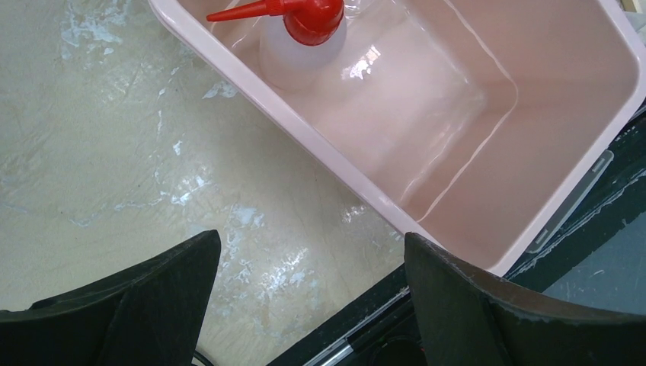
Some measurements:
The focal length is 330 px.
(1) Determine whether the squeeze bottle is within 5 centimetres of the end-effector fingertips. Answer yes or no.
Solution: no
